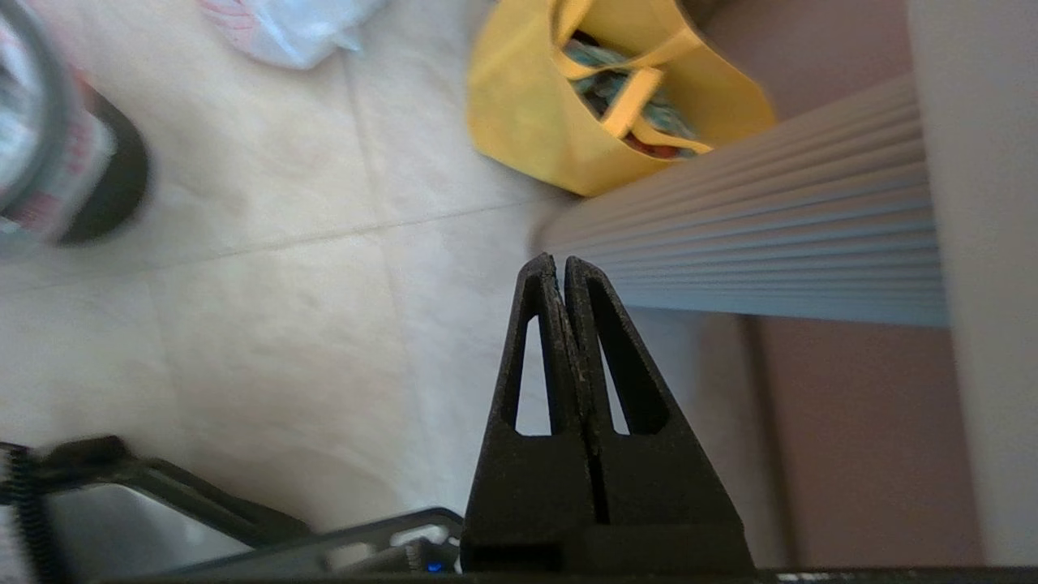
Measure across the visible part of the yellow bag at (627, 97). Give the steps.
Actual span: about 38.0 cm
Endpoints: (469, 97), (765, 97)
Apparent span = 765 - 469 = 296 px
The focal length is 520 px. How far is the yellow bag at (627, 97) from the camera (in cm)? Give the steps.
Depth = focal length * actual span / apparent span = 520 * 38.0 / 296 = 66.8 cm
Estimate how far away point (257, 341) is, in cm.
71.1
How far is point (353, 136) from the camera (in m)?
0.74
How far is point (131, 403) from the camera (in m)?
0.66
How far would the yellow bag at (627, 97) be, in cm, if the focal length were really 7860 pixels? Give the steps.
Depth = focal length * actual span / apparent span = 7860 * 38.0 / 296 = 1009.1 cm
